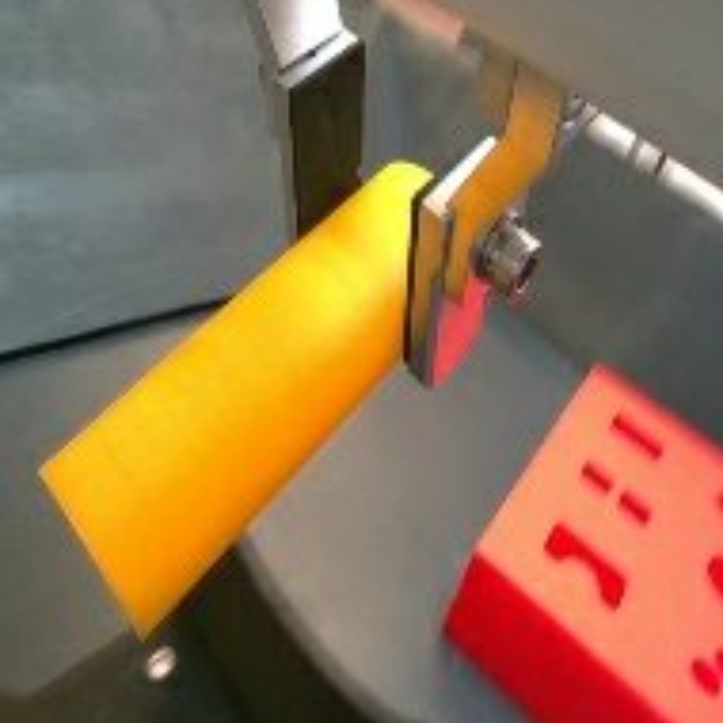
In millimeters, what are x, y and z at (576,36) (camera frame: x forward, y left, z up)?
(62, -22, 25)

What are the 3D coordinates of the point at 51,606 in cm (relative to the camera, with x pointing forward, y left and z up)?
(25.7, 13.8, -8.2)

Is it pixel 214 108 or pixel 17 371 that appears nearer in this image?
pixel 17 371

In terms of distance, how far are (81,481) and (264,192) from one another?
1.374ft

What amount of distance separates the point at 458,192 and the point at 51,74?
14.82 inches

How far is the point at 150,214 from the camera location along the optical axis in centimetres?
42.2

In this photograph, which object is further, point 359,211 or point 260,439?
point 359,211

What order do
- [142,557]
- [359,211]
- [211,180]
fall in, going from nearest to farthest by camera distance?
1. [142,557]
2. [359,211]
3. [211,180]

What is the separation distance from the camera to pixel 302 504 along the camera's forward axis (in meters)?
0.35

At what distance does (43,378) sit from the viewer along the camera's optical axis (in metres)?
0.35

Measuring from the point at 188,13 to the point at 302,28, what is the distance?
0.40 metres

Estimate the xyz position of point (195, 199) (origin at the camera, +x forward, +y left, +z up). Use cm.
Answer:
(45.1, 12.5, 9.1)

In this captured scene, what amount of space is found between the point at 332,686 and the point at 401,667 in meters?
0.10

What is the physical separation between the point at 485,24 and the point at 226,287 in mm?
404

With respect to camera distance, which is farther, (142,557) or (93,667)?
(93,667)

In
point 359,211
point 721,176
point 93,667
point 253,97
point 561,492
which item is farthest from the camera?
point 253,97

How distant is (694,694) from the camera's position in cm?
26.9

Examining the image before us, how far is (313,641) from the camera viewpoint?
0.718ft

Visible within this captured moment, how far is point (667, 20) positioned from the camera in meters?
0.06

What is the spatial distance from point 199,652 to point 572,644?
0.17 metres

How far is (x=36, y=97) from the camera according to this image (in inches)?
14.93

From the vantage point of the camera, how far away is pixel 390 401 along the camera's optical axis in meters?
0.45

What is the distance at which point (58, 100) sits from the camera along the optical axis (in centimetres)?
39.0
